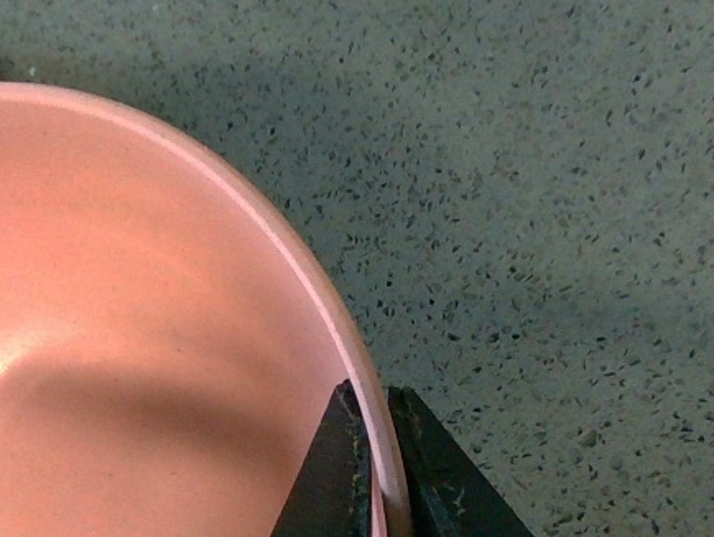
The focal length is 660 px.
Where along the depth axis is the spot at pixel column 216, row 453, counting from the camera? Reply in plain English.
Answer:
Roughly 12.9cm from the viewpoint.
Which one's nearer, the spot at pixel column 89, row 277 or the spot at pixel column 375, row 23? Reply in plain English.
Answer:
The spot at pixel column 89, row 277 is closer.
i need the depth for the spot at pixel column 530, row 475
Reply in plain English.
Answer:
17.5cm or so.
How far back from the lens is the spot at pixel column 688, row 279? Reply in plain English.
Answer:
It's 18.2cm away.
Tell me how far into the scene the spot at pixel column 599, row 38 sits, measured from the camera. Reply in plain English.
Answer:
Around 20.2cm.
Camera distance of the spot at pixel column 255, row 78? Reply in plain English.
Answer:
Depth: 21.6cm.
